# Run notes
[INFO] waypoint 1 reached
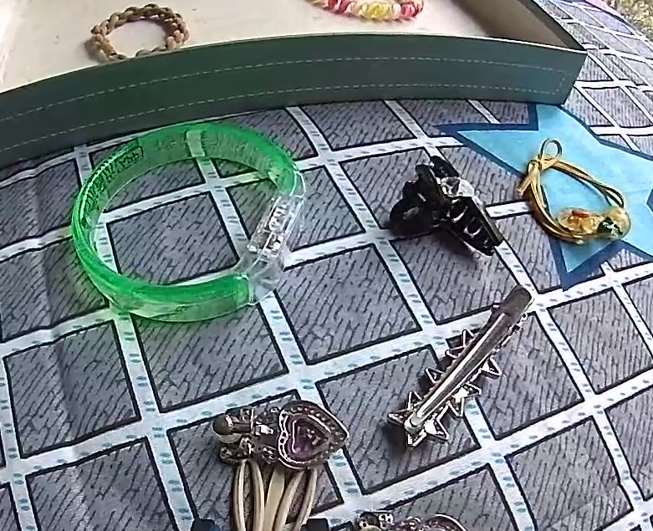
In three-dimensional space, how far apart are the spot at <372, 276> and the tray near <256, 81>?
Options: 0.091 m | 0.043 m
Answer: 0.091 m
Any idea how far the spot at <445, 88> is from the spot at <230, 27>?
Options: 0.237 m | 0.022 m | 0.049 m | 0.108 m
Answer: 0.108 m
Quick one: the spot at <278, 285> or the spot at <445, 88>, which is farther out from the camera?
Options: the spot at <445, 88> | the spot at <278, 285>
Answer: the spot at <445, 88>
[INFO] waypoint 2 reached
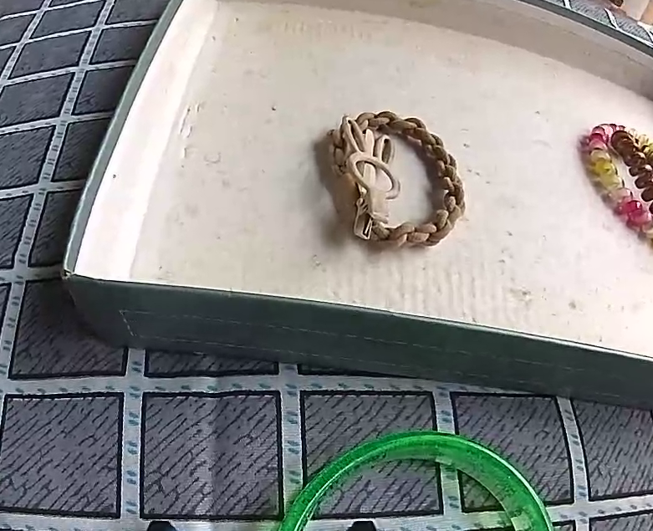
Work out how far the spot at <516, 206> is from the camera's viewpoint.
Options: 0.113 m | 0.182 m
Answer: 0.182 m
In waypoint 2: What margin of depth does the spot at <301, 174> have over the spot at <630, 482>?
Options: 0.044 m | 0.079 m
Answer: 0.044 m
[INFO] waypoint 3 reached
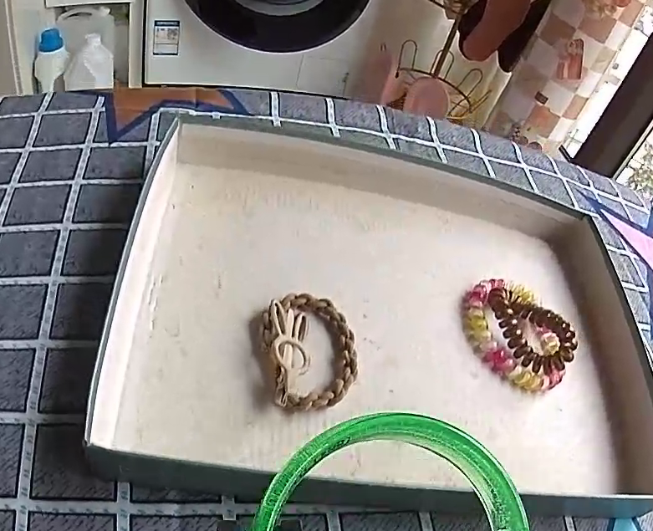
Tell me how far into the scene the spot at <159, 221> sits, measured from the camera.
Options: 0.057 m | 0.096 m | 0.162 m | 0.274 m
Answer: 0.274 m
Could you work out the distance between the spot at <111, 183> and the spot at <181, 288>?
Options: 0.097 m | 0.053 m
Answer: 0.097 m
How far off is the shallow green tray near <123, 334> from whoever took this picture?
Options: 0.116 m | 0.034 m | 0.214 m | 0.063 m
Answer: 0.214 m
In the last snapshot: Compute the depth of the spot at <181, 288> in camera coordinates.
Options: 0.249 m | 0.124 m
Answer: 0.249 m
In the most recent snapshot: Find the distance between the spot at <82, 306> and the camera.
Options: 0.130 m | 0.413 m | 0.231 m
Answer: 0.231 m
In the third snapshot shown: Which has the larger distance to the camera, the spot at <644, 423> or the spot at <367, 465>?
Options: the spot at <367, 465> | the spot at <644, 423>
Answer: the spot at <644, 423>
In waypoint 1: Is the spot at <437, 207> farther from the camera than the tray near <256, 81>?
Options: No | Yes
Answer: No
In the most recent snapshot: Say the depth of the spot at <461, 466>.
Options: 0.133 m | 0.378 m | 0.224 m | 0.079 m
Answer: 0.133 m
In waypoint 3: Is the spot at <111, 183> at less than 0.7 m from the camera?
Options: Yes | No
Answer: Yes
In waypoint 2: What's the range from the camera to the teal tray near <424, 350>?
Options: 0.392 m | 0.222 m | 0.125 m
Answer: 0.125 m
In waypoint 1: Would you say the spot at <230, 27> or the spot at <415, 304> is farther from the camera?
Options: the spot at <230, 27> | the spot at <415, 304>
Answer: the spot at <230, 27>
